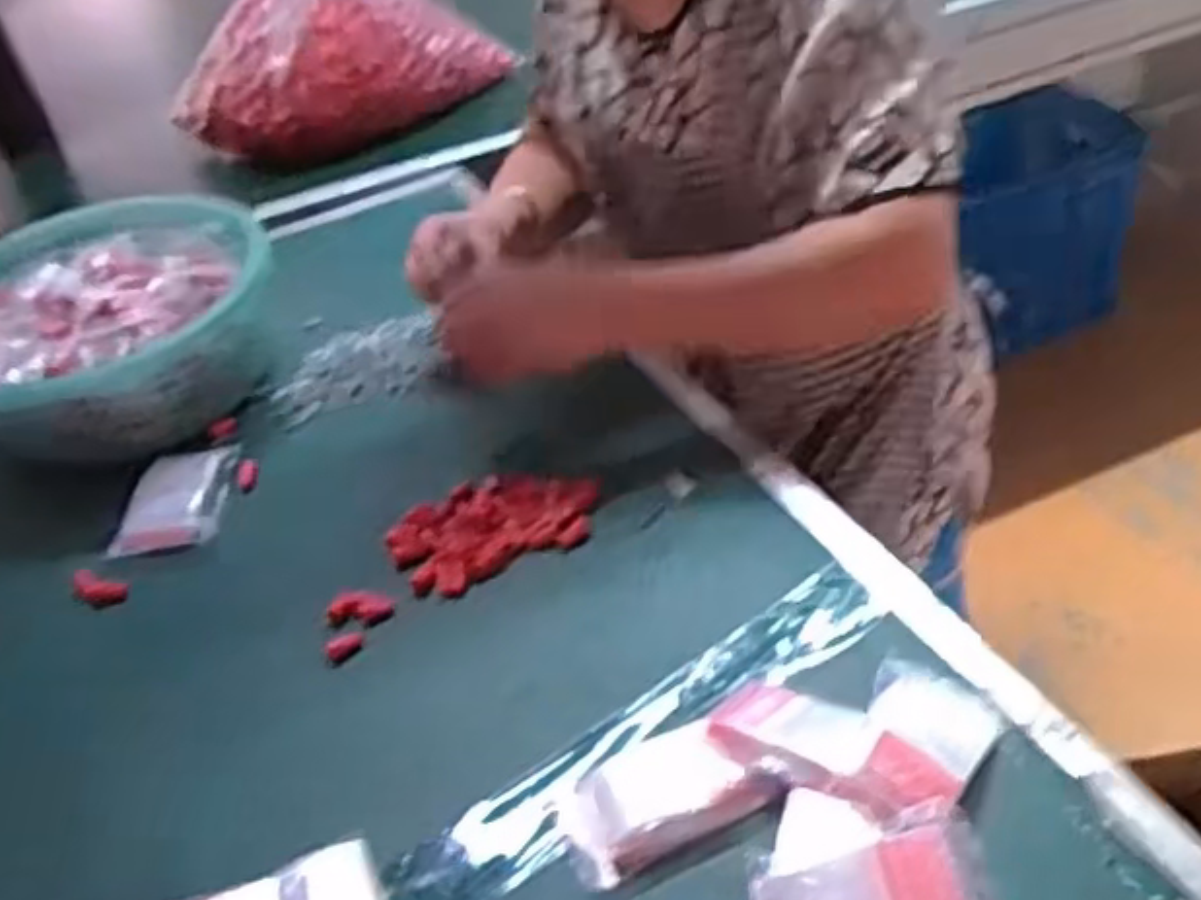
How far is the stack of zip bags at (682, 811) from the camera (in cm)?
67.1
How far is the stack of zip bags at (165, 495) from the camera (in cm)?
88.8
